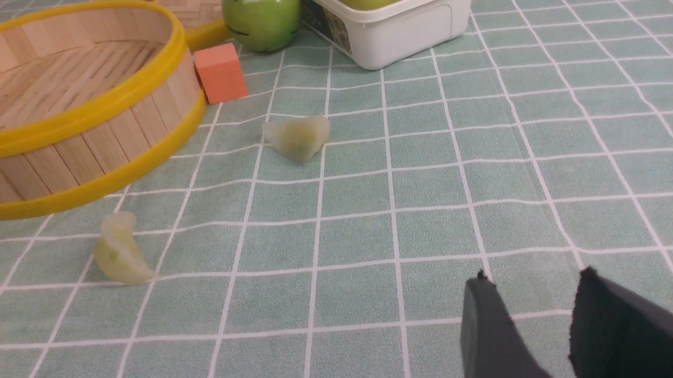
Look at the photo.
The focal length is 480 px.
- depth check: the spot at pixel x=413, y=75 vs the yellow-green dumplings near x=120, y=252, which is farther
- The spot at pixel x=413, y=75
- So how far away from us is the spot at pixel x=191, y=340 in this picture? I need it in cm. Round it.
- 25 centimetres
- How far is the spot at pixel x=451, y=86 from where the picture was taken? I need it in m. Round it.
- 0.40 metres
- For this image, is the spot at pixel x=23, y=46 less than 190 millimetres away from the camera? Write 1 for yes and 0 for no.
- 0
